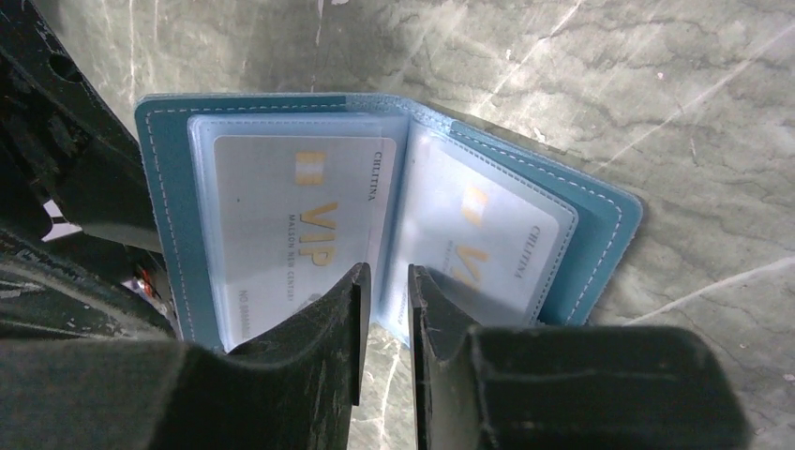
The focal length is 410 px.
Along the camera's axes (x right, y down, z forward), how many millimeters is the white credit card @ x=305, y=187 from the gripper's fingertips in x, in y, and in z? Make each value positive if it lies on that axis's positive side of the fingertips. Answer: [-25, -30, -22]
